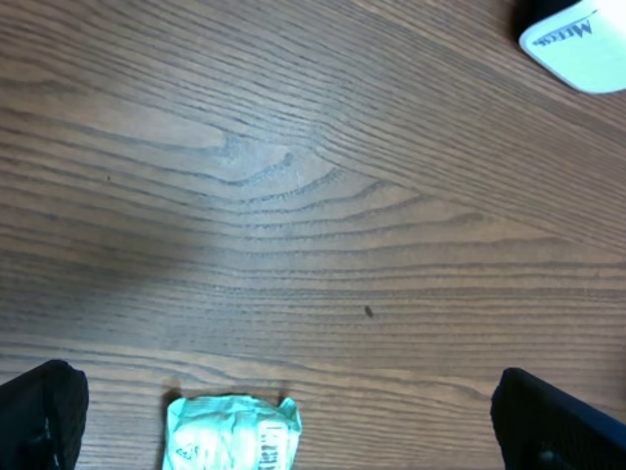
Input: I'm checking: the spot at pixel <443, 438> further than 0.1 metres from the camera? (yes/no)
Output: Yes.
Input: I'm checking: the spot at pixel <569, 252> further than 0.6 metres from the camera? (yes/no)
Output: No.
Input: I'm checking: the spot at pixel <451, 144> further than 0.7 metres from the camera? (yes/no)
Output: No.
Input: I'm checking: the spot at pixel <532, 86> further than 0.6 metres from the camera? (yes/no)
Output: No.
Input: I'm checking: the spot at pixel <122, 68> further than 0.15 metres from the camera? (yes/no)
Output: Yes.
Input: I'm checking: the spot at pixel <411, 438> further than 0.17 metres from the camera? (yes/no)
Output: Yes.
